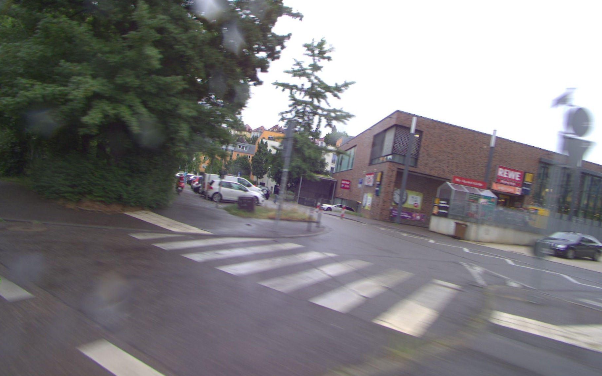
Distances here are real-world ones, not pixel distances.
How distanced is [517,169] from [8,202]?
3561 centimetres

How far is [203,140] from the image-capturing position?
42.7 feet

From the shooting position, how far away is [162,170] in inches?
436

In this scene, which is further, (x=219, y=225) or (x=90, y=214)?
(x=219, y=225)

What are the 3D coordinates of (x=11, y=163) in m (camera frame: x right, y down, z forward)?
(-13.22, -1.07, 15.06)

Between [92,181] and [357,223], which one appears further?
[357,223]

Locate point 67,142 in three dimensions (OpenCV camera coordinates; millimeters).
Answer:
(-8337, -1563, 11767)

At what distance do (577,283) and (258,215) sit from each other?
38.1 ft

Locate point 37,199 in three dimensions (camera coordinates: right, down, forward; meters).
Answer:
(-8.19, 0.35, 10.20)

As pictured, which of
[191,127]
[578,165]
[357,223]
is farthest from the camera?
[357,223]

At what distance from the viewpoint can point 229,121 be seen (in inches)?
461

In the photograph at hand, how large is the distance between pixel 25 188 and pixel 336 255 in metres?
11.7

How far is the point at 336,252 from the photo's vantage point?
8.93 metres

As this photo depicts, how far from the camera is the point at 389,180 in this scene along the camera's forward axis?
27.2 m

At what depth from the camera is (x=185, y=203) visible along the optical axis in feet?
51.5

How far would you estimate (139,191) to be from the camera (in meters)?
9.98

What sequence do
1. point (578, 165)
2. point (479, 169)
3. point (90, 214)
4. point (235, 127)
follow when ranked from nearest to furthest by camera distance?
1. point (578, 165)
2. point (90, 214)
3. point (235, 127)
4. point (479, 169)

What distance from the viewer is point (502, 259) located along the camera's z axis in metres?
12.7

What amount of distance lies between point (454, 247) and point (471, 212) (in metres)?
9.88

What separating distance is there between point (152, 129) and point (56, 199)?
383cm

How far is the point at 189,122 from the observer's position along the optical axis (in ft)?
34.5

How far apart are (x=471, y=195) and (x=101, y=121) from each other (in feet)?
74.1

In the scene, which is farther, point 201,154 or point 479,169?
point 479,169
